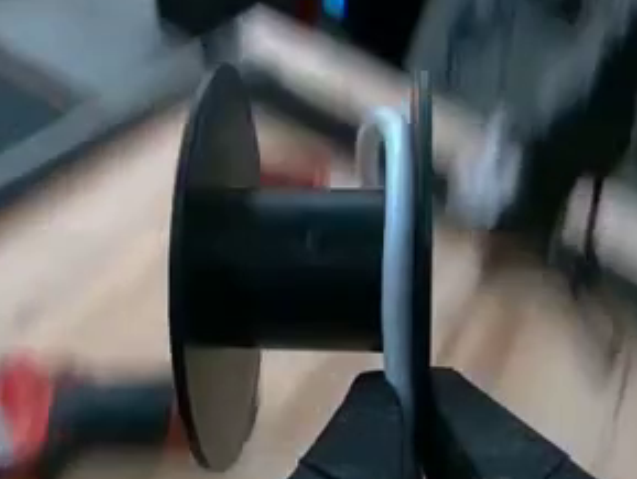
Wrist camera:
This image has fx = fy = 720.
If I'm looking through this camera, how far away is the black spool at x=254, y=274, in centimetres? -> Approx. 12.3cm
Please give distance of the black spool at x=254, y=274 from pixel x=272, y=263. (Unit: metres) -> Approx. 0.004m
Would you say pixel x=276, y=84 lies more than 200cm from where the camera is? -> No
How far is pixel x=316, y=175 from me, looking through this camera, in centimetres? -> Approx. 71.0cm
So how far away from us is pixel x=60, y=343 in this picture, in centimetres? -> Approx. 50.2cm
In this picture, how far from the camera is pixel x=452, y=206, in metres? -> Approx. 0.725m
